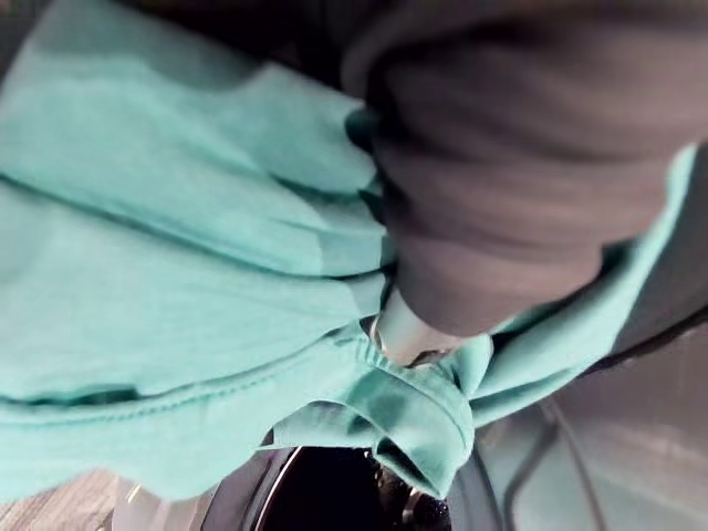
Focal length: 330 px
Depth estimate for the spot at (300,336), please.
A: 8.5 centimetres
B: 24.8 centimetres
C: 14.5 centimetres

A

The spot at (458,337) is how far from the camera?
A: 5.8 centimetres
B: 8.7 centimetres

B

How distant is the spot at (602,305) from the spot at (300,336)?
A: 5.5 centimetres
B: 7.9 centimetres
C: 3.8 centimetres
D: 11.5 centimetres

B

